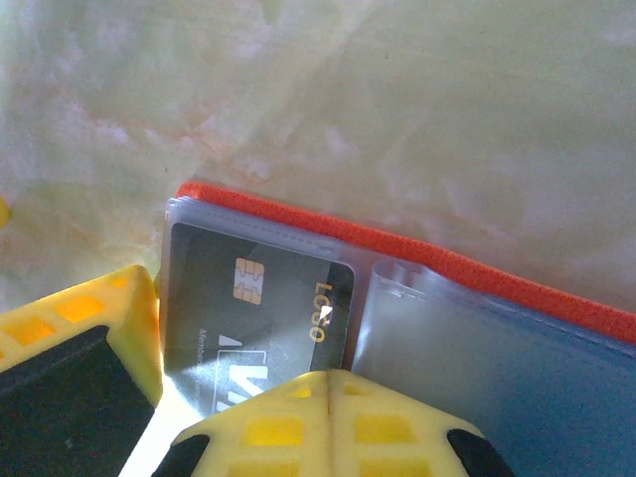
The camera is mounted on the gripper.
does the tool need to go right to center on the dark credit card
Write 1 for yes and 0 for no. 0
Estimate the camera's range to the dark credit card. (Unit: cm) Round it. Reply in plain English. From where the picture was taken, the dark credit card is about 10 cm away.
